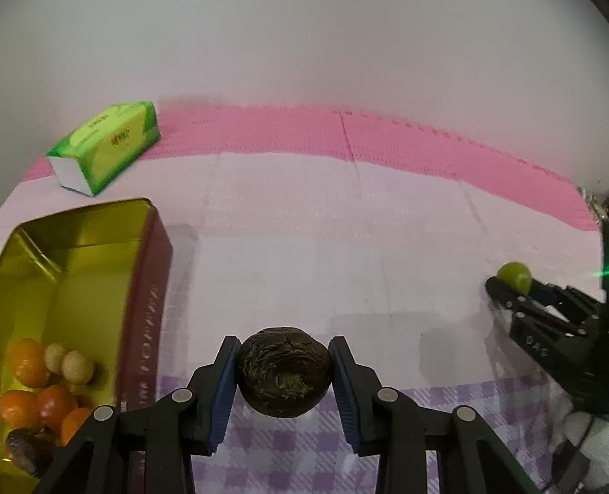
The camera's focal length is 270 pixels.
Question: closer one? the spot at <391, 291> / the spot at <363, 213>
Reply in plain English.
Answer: In this photo, of the spot at <391, 291> and the spot at <363, 213>, the one closer to the camera is the spot at <391, 291>.

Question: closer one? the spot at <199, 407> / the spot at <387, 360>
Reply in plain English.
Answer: In this photo, of the spot at <199, 407> and the spot at <387, 360>, the one closer to the camera is the spot at <199, 407>.

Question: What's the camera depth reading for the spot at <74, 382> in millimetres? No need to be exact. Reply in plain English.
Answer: The estimated depth of the spot at <74, 382> from the camera is 112 millimetres.

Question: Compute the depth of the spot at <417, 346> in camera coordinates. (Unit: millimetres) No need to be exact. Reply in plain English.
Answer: The spot at <417, 346> is at a depth of 171 millimetres.

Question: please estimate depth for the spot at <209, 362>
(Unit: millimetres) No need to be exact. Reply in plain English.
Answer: Looking through the camera, the spot at <209, 362> is about 151 millimetres away.

